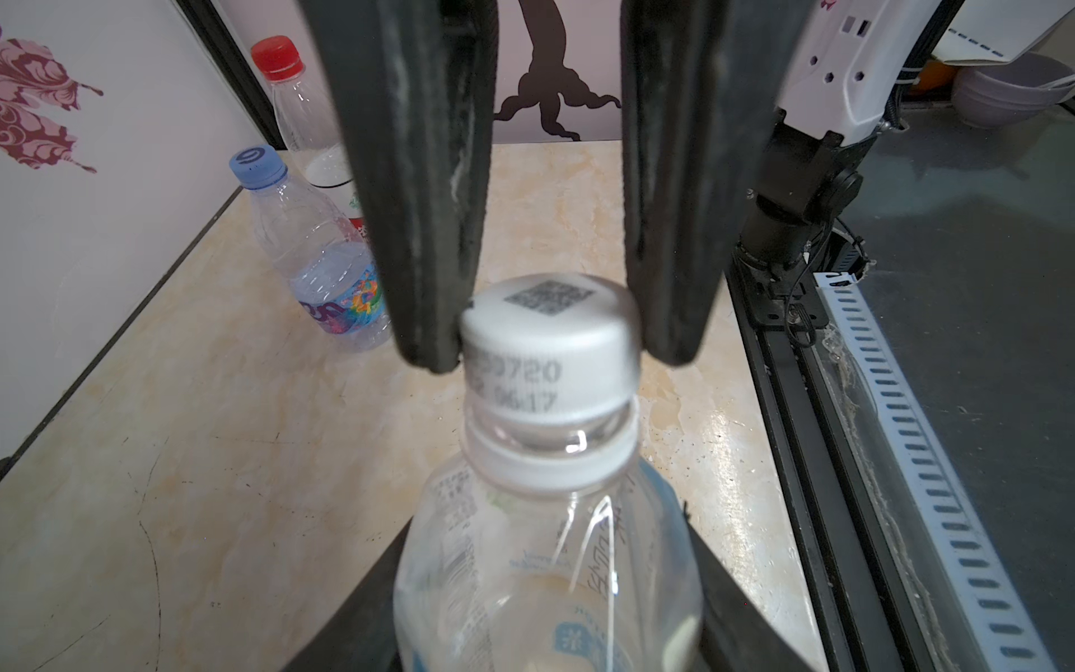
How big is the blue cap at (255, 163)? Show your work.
Actual size ≈ 3.0 cm
Edges: (246, 149), (271, 185)
Apparent size = sqrt((271 - 246)^2 + (185 - 149)^2) = 44 px
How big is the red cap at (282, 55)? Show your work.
Actual size ≈ 3.3 cm
Edges: (257, 66), (297, 50)
Apparent size = sqrt((297 - 257)^2 + (66 - 50)^2) = 43 px
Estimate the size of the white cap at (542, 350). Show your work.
Actual size ≈ 2.9 cm
Edges: (463, 357), (640, 342)
Apparent size = sqrt((640 - 463)^2 + (357 - 342)^2) = 178 px
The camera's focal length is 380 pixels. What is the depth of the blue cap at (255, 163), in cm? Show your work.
Distance = focal length * actual size / apparent size = 380 * 3.0 / 44 = 25.9 cm
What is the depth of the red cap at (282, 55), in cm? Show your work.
Distance = focal length * actual size / apparent size = 380 * 3.3 / 43 = 29.2 cm
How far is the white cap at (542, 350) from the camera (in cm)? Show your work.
Distance = focal length * actual size / apparent size = 380 * 2.9 / 178 = 6.2 cm
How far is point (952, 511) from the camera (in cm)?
28.2
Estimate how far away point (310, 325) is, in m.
0.43
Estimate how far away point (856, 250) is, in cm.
41.4
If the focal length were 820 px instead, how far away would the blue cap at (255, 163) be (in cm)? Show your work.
Distance = focal length * actual size / apparent size = 820 * 3.0 / 44 = 55.9 cm
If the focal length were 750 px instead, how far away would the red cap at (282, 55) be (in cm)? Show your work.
Distance = focal length * actual size / apparent size = 750 * 3.3 / 43 = 57.6 cm
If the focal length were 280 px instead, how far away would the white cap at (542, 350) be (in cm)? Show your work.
Distance = focal length * actual size / apparent size = 280 * 2.9 / 178 = 4.6 cm
